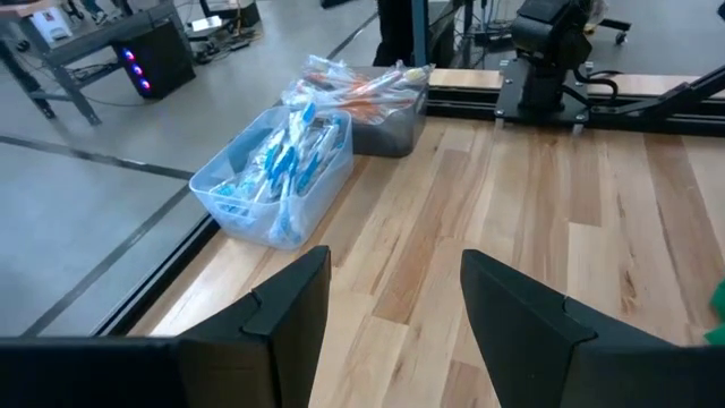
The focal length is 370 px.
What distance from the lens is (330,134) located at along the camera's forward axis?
487 millimetres

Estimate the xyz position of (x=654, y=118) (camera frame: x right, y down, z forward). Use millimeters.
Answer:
(391, -120, 491)

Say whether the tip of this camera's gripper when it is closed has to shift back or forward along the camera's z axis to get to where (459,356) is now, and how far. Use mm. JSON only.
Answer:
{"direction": "forward", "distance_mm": 207}

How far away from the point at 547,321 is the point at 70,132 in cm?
370.4

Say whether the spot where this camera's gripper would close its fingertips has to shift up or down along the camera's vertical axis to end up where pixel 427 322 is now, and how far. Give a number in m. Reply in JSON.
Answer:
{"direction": "down", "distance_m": 0.089}

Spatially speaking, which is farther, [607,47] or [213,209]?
[607,47]

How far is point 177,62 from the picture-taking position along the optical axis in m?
3.172

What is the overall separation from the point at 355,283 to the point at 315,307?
31.0 cm

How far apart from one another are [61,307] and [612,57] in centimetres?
354.4

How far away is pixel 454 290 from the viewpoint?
365 mm

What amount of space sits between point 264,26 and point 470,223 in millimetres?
4546

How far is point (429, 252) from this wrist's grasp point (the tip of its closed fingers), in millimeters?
303

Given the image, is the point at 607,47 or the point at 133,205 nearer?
the point at 133,205

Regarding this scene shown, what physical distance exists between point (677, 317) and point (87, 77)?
3.829 meters

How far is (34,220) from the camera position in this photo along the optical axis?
2060mm

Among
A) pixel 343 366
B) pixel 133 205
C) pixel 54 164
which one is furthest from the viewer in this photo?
pixel 54 164

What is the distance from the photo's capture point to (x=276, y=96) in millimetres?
2813

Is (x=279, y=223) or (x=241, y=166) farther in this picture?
(x=241, y=166)

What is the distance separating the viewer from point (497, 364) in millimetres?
84

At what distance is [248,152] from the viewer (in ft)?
1.646

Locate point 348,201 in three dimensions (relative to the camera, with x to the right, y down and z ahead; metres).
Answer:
(-0.022, -0.008, 0.487)

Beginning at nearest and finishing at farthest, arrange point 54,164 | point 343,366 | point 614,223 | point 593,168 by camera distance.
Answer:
point 343,366 < point 614,223 < point 593,168 < point 54,164

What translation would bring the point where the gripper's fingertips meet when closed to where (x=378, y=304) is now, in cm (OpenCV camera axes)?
(0.4, 7.8, 25.6)

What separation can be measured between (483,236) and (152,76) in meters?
3.413

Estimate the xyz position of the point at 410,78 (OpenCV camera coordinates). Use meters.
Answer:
(0.068, -0.189, 0.539)

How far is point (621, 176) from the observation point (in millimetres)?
449

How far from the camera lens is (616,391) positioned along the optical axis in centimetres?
5.0
